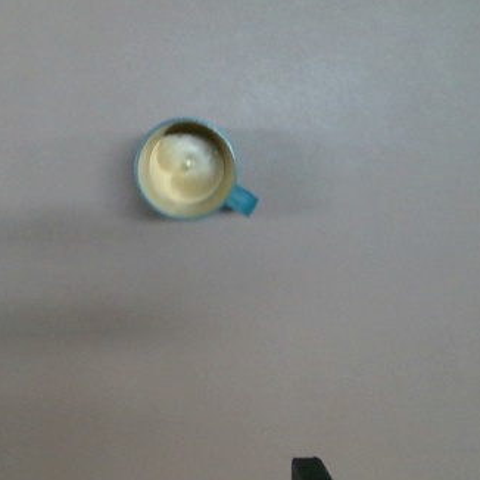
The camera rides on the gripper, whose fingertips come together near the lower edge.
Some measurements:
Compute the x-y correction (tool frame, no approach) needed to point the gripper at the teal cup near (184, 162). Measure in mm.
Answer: right by 34 millimeters, up by 108 millimeters
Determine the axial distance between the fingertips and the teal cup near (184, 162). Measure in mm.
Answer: around 396 millimeters
